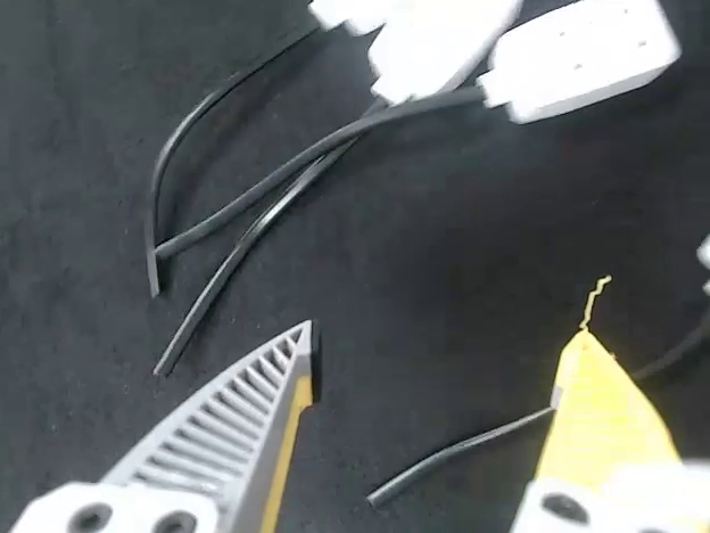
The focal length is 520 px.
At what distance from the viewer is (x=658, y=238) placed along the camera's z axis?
181 mm

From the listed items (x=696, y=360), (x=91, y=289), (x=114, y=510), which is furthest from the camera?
(x=91, y=289)

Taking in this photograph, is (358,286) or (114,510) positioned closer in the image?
(114,510)

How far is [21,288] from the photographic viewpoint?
0.206 meters

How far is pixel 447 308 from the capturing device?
0.186m

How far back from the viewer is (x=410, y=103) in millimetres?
181

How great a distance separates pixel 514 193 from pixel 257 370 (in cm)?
12.0

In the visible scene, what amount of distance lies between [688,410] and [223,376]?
0.155 m

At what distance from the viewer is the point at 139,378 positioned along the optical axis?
0.643 feet

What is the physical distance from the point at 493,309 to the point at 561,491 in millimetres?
113

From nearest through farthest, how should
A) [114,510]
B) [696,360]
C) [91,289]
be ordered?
[114,510], [696,360], [91,289]

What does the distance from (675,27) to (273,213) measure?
0.528ft

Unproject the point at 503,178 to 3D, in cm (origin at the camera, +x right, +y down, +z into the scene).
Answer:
(5.4, -3.2, 18.9)

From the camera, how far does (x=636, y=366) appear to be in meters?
0.177

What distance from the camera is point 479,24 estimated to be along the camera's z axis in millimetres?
176

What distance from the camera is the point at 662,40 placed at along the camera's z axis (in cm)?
16.7

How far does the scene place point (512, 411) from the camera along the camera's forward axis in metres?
0.180

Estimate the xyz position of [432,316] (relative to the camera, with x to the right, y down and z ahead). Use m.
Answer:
(0.028, 0.018, 0.186)

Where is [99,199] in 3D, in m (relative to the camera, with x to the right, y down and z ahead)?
(-0.102, -0.027, 0.206)

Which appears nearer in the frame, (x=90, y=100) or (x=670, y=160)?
(x=670, y=160)

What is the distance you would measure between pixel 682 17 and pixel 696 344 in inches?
4.60

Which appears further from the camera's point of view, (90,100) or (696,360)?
(90,100)
